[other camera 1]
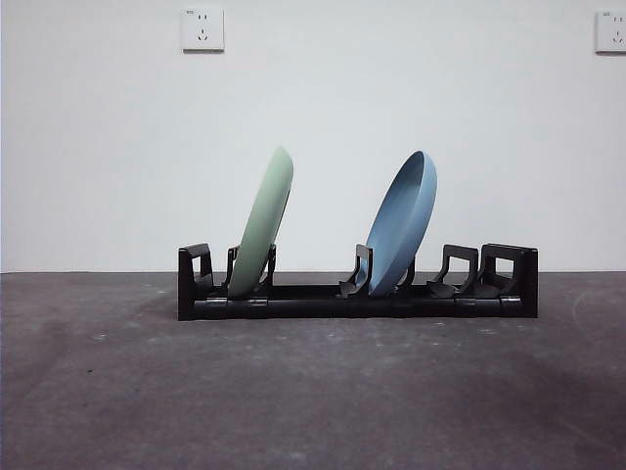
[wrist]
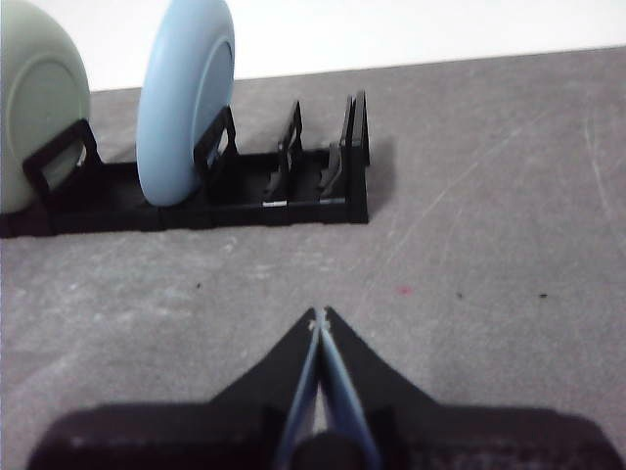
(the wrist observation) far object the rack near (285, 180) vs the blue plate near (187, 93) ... The rack
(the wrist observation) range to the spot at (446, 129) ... 50.6 centimetres
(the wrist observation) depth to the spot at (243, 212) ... 39.5 centimetres
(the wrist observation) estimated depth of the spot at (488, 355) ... 26.0 centimetres
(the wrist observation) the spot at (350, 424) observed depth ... 8.6 centimetres
